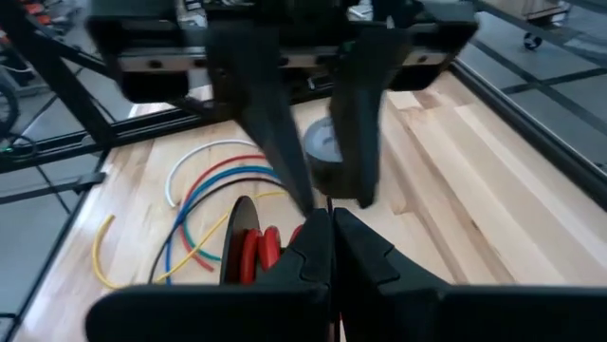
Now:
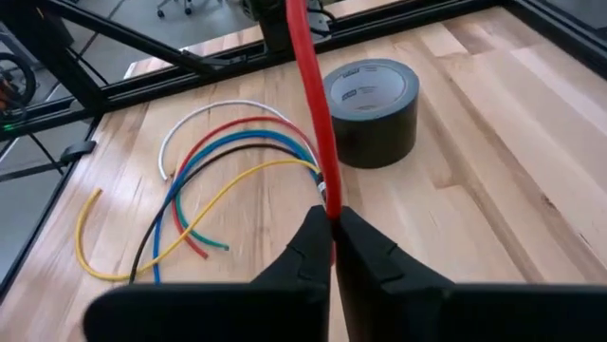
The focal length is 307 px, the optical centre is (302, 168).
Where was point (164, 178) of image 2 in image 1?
[172, 205]
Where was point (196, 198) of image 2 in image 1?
[201, 222]
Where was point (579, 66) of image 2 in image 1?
[501, 122]
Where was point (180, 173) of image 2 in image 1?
[186, 201]
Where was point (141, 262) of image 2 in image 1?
[155, 276]
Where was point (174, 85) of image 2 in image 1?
[177, 125]
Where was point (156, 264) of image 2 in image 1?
[169, 277]
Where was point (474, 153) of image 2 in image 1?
[424, 187]
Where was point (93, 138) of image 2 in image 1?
[103, 169]
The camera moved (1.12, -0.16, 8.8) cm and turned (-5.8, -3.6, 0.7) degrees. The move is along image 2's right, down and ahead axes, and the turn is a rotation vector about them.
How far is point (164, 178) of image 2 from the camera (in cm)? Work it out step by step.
Same point in image 1: (172, 205)
Lens distortion: small
Without the rotation = (172, 205) rotated by (5.8, 3.6, -0.7) degrees = (195, 175)
Disparity in x = 195 − 164 = 31 px
Pixels from centre = 195 − 302 = -107 px
Depth = (focal length × move right − pixels from centre × move ahead) / disparity = (307 × 1.12 − (-107) × 8.8) / 31 = (343.84 − (-941.6)) / 31 = 1285.44 / 31 = 41.5 cm
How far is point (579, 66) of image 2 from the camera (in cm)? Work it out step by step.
Same point in image 1: (501, 122)
Lens distortion: small
Without the rotation = (501, 122) rotated by (5.8, 3.6, -0.7) degrees = (534, 84)
Disparity in x = 534 − 579 = -45 px
Pixels from centre = 534 − 302 = 232 px
Depth = (focal length × move right − pixels from centre × move ahead) / disparity = (307 × 1.12 − 232 × 8.8) / (-45) = (343.84 − 2041.6) / (-45) = -1697.76 / (-45) = 37.7 cm
